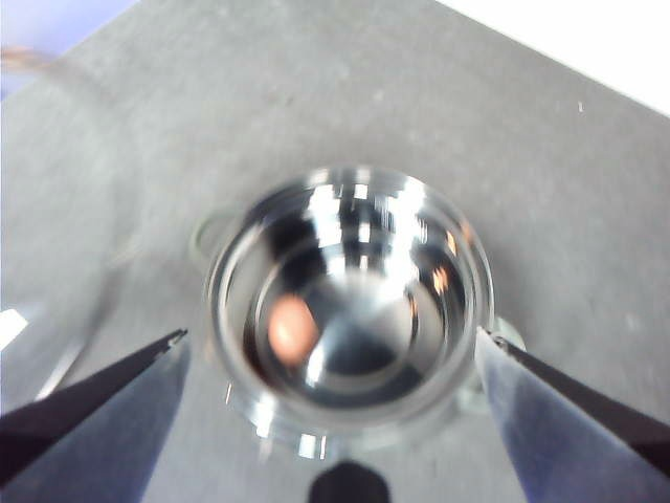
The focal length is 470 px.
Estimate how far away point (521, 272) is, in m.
0.51
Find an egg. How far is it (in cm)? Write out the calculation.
Location: (292, 327)
Endpoints: (277, 298), (304, 361)
Apparent span = sqrt((304 - 277)^2 + (361 - 298)^2) = 69 px
True span: about 6.6 cm
Depth = focal length * true span / apparent span = 470 * 6.6 / 69 = 45.0 cm
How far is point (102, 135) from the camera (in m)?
0.63
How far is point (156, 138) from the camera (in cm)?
62.4
